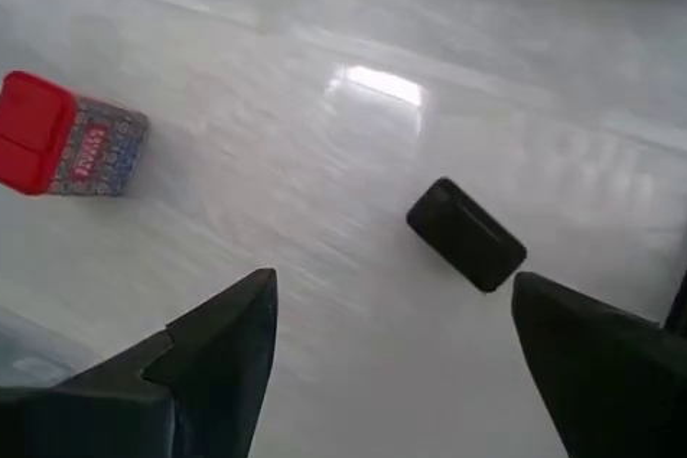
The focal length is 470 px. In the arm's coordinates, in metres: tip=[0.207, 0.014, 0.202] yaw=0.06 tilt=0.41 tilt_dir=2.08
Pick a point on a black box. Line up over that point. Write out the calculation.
Black box: pixel (465, 234)
Where the gripper would land: (425, 248)
Offset right in the image ≈ 0.019 m
Offset up in the image ≈ 0.007 m
Image right, in the arm's axes = (cos(yaw), sin(yaw)) = (cos(0.06), sin(0.06)) = (0.998, 0.060)
Image up, in the arm's axes = (-sin(yaw), cos(yaw)) = (-0.060, 0.998)
Move = offset right * image right + offset up * image up = 0.019 * (0.998, 0.060) + 0.007 * (-0.060, 0.998) = (0.019, 0.008) m
Goal = tip + move = (0.207, 0.014) + (0.019, 0.008) = (0.226, 0.022) m
Distance to move = sqrt(0.019^2 + 0.008^2) = 0.021 m
Already lined up (within 0.02 m)? 0.021 >= 0.02, so no
